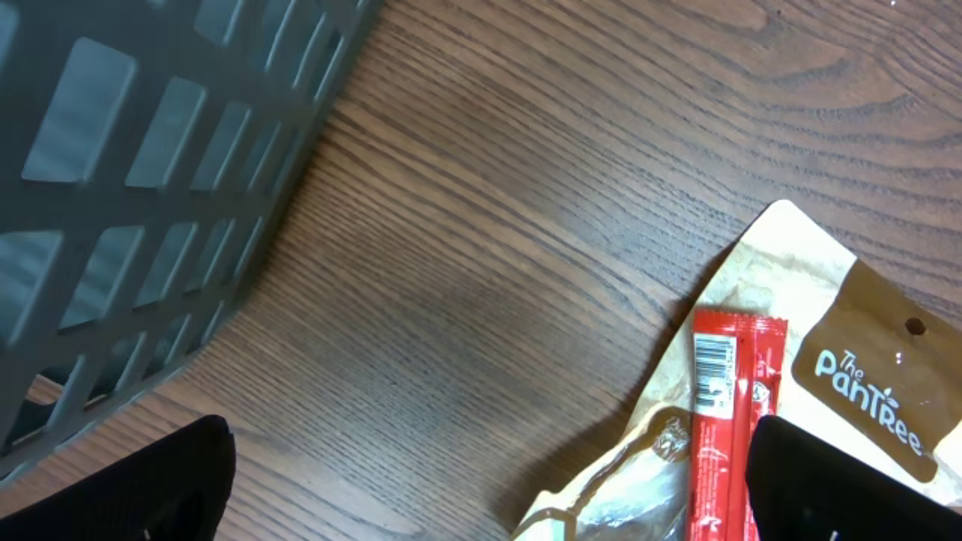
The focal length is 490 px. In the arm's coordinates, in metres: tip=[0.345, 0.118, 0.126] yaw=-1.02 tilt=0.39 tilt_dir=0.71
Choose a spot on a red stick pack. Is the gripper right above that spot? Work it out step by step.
Red stick pack: at (740, 340)
Going straight down, the gripper lands at: (500, 325)
Offset right in the picture ~ 0.096 m
Offset up in the picture ~ 0.001 m
Picture right, in the arm's axes = (cos(yaw), sin(yaw)) = (cos(-1.02), sin(-1.02)) = (0.523, -0.852)
Picture up, in the arm's axes = (-sin(yaw), cos(yaw)) = (0.852, 0.523)
Move = offset right * picture right + offset up * picture up = 0.096 * (0.523, -0.852) + 0.001 * (0.852, 0.523) = (0.051, -0.081) m
Goal = tip + move = (0.345, 0.118) + (0.051, -0.081) = (0.396, 0.037) m
Length of the move = sqrt(0.051**2 + (-0.081)**2) = 0.096 m
Lined up (within 0.02 m)? 0.096 >= 0.02, so no
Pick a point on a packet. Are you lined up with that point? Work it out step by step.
Packet: at (869, 389)
Going straight down, the gripper lands at: (500, 325)
Offset right in the picture ~ 0.151 m
Offset up in the picture ~ -0.020 m
Picture right, in the arm's axes = (cos(yaw), sin(yaw)) = (cos(-1.02), sin(-1.02)) = (0.523, -0.852)
Picture up, in the arm's axes = (-sin(yaw), cos(yaw)) = (0.852, 0.523)
Move = offset right * picture right + offset up * picture up = 0.151 * (0.523, -0.852) + (-0.020) * (0.852, 0.523) = (0.062, -0.139) m
Goal = tip + move = (0.345, 0.118) + (0.062, -0.139) = (0.407, -0.021) m
Length of the move = sqrt(0.062**2 + (-0.139)**2) = 0.152 m
Lined up (within 0.02 m)? 0.152 >= 0.02, so no
